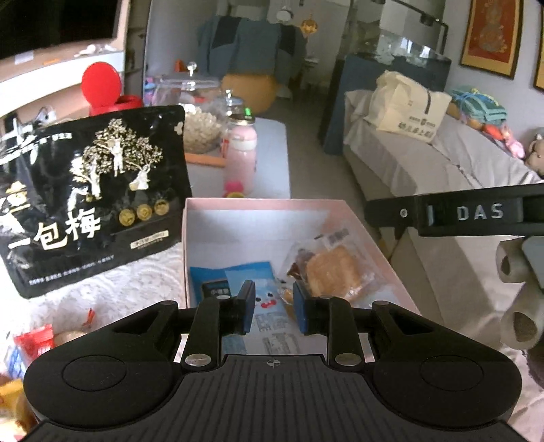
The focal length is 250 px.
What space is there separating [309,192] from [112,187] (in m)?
1.394

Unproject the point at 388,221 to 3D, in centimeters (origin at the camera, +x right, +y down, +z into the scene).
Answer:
(6.8, -0.1, 14.1)

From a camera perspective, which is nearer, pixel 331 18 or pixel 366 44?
pixel 366 44

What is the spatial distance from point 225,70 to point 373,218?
5.305ft

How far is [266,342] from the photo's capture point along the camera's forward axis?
8.28 inches

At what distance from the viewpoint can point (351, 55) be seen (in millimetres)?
1608

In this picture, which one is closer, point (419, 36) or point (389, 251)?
point (389, 251)

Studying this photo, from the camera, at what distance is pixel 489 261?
57.5 cm

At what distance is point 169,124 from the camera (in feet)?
0.778

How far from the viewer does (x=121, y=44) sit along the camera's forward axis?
5.139 feet

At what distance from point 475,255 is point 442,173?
63.1cm

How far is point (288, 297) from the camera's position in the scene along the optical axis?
0.261 meters

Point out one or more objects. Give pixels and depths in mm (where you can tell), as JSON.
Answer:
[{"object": "pink open box", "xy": [269, 203], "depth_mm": 292}, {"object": "sofa", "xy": [425, 160], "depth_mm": 1168}, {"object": "big black plum snack bag", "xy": [92, 194], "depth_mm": 201}, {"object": "wrapped golden cake", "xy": [335, 270], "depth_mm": 255}, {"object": "blue snack packet", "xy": [238, 275]}]

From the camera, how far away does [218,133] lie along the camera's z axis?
0.799 m

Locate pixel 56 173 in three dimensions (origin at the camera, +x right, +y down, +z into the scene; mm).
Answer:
(-201, -46, 169)

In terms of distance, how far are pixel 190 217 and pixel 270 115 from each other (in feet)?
9.092

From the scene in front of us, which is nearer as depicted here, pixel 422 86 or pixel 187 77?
pixel 187 77

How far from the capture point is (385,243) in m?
1.154
